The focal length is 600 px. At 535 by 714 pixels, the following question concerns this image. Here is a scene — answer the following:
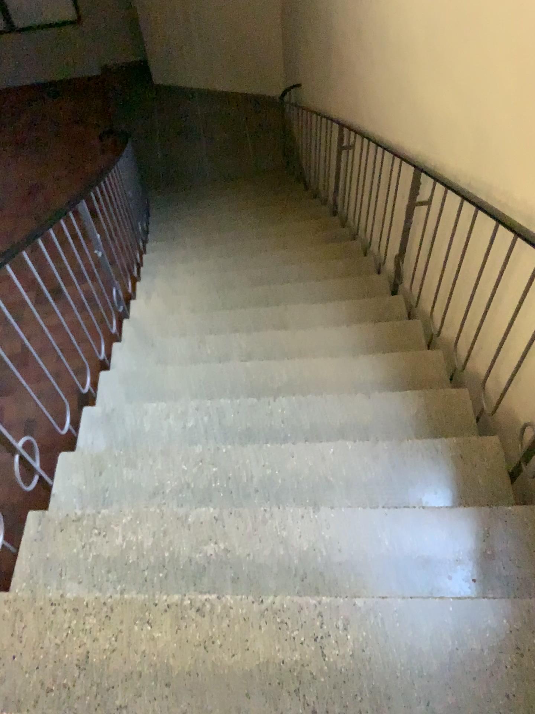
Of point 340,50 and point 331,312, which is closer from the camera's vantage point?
point 331,312

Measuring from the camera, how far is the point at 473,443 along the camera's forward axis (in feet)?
7.17

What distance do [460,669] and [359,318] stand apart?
2056mm

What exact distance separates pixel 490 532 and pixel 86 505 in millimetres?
1299

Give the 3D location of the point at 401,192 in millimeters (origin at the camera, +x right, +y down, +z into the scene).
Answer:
(757, -881, 3346)

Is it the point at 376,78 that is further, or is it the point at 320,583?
the point at 376,78

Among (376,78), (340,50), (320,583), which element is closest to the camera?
(320,583)

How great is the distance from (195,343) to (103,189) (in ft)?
3.66

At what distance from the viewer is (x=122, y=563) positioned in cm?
176

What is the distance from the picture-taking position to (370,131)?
3936mm

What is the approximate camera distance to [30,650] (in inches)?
60.3

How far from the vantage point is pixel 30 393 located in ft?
6.66

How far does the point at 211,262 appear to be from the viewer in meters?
4.28

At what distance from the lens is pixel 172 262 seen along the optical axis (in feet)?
14.1

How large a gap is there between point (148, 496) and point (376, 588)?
837 mm

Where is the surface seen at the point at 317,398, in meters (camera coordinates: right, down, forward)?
(0.22, 0.21, 2.56)

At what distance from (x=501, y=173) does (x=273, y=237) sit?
8.65 feet

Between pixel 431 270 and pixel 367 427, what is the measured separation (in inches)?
39.2

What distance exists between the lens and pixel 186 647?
4.95ft

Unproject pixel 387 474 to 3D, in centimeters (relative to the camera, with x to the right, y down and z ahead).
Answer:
(43, 44, 210)

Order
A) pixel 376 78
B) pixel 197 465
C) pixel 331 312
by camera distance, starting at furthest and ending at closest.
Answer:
pixel 376 78 > pixel 331 312 > pixel 197 465

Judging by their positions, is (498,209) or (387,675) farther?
(498,209)

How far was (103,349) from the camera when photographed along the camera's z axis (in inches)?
118
